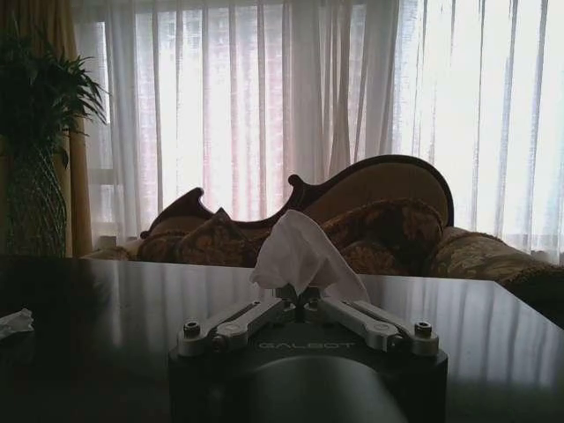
Query: So how far away from us is the dark tabletop near x=107, y=308 in this picture? (in feet)
Result: 1.4 ft
Query: If I'm looking through this camera, how far away is pixel x=477, y=105? (in feet)
Result: 7.2 ft
Query: Which is the closer of the two, pixel x=368, y=73 or pixel x=329, y=218?
Result: Pixel x=329, y=218
Query: At what distance from the camera does pixel x=513, y=104 appear? (in feet)
Result: 7.1 ft
Query: In this picture, how far from the camera is pixel x=248, y=63? (in feet)
Result: 7.8 ft
